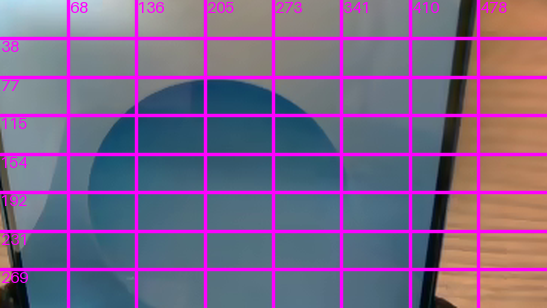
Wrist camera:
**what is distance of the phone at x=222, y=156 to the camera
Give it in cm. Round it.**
Its depth is about 8 centimeters.

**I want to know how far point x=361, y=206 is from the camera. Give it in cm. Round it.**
About 8 centimeters from the camera.

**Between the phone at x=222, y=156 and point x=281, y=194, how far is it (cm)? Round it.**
1 centimeter or so.

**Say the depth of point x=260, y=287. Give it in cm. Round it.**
8 centimeters or so.

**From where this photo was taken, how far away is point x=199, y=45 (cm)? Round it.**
The depth is 7 centimeters.

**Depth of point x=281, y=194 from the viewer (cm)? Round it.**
8 centimeters.

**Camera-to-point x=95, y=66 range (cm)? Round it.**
I'd estimate 7 centimeters.

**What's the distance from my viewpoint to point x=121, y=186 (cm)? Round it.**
Point x=121, y=186 sits about 8 centimeters away.

